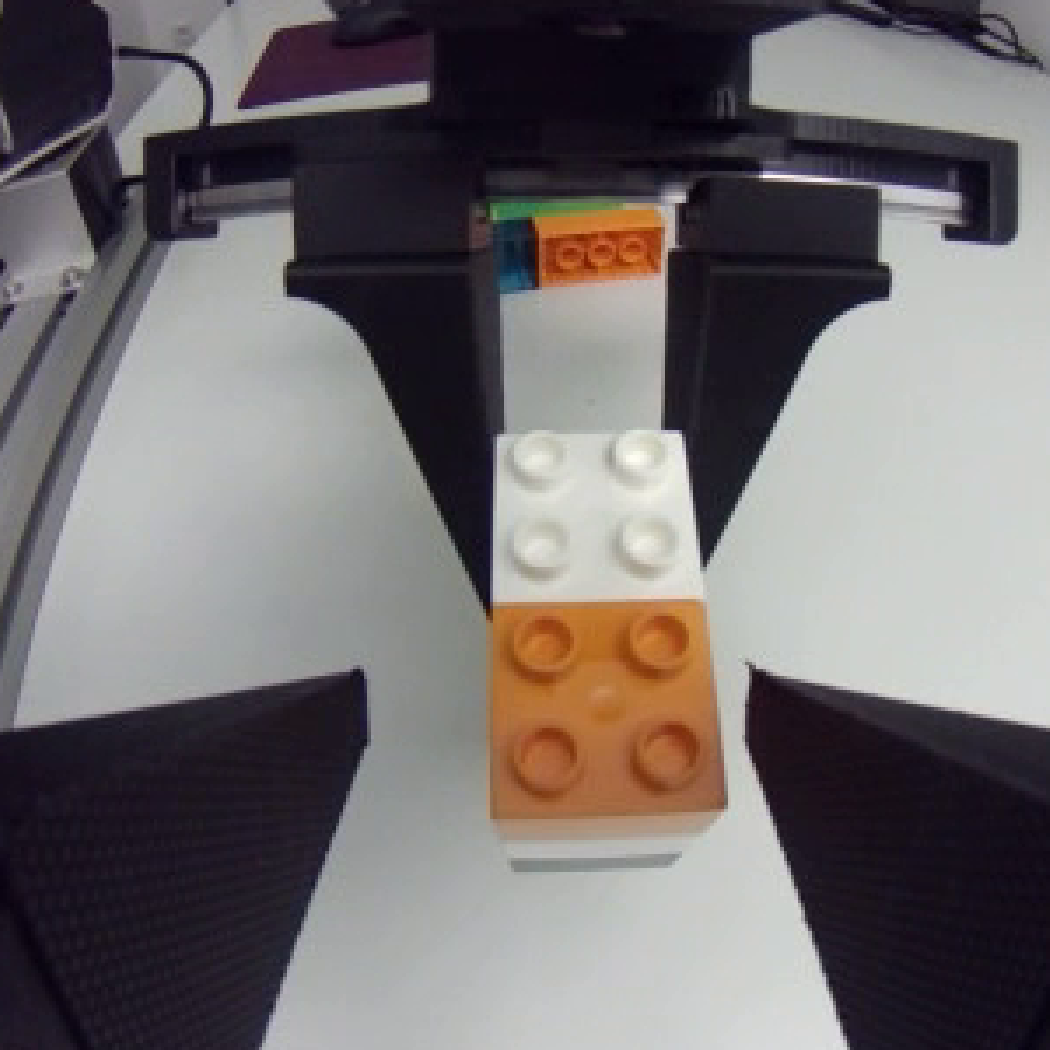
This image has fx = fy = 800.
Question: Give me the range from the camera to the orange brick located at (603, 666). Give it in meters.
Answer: 0.108 meters.

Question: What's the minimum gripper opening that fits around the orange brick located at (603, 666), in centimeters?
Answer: Roughly 3.0 centimeters.

